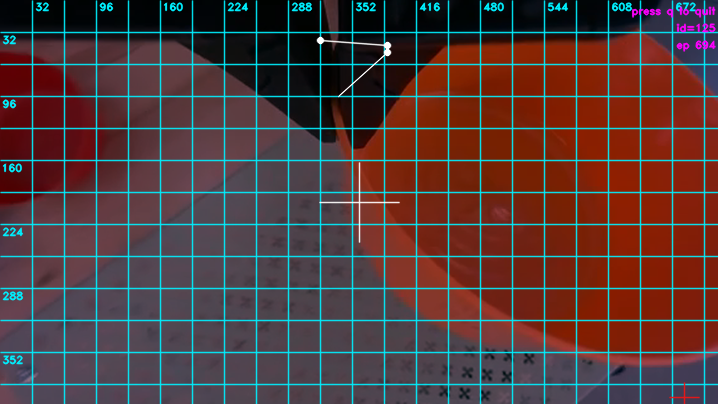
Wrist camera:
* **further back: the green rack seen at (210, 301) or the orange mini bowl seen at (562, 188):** green rack
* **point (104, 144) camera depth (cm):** 35.9
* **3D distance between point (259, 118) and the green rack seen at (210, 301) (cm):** 19.2
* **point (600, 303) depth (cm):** 12.3
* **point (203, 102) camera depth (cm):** 36.5
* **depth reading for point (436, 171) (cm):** 14.6
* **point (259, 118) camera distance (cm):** 36.7
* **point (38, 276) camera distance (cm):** 34.9
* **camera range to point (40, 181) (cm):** 35.3
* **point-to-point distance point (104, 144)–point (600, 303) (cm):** 38.7
